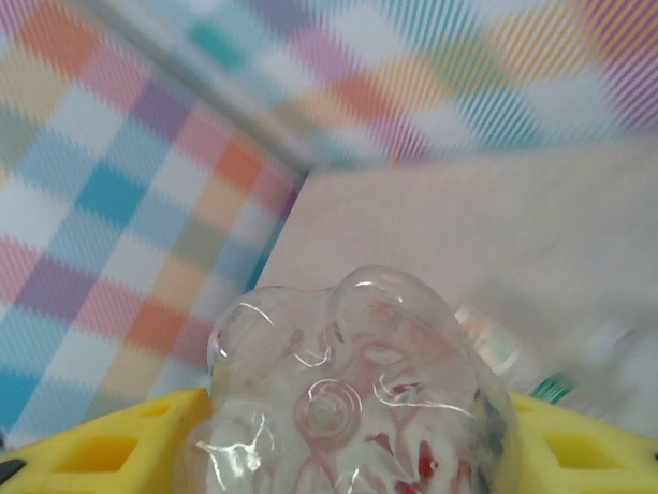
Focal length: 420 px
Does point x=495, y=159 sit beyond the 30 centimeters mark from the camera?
yes
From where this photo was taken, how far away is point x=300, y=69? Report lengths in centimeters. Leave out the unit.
62.7
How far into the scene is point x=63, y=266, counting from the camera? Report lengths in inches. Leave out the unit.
26.1
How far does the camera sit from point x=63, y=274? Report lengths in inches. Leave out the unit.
26.1
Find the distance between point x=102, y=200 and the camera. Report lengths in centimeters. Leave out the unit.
69.2
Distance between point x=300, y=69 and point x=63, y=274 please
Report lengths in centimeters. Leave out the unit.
48.8
